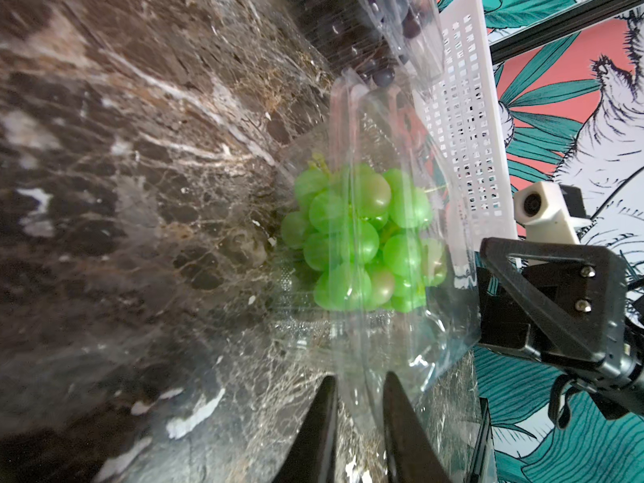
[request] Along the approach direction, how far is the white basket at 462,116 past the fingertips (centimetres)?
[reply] Approximately 30.8 centimetres.
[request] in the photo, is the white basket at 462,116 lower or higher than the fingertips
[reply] Higher.
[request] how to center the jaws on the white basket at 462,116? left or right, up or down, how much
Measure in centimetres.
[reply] 13.3 centimetres right / 5.7 centimetres up.
